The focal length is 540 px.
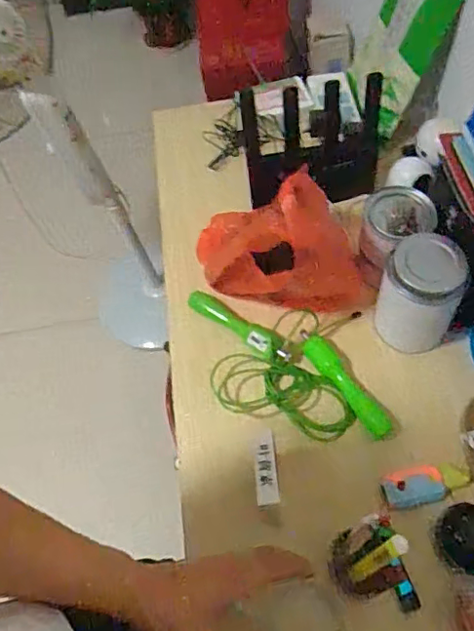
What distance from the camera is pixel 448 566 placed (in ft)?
2.142

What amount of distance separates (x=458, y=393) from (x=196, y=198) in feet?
1.987

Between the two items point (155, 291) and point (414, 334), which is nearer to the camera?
point (414, 334)

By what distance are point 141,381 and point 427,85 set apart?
1.184 metres

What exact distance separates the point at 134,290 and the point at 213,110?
772mm

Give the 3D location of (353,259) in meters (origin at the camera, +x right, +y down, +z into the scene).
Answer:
(0.166, -0.080, 0.764)

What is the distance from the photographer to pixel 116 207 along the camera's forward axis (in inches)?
53.48

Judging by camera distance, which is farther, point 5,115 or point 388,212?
point 5,115

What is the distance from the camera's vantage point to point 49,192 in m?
1.274

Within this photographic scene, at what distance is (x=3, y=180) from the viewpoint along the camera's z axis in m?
1.221

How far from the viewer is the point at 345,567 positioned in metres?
0.573

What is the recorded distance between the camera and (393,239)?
0.705m

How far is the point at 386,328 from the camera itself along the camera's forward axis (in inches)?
30.96

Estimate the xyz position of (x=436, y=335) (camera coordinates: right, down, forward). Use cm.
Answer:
(28.2, 2.7, 76.3)

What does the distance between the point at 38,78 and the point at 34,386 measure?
0.929 m

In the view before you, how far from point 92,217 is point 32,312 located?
1.356 ft

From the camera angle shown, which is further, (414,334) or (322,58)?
(322,58)

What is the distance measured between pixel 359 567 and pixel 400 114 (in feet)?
2.300

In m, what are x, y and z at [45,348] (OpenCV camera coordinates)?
(-0.566, 0.094, 1.654)

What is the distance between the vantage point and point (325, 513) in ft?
2.620

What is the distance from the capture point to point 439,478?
2.220ft

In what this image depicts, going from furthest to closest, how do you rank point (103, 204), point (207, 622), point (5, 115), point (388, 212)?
point (103, 204), point (5, 115), point (388, 212), point (207, 622)

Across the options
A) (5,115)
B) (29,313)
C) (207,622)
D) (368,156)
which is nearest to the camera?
(207,622)
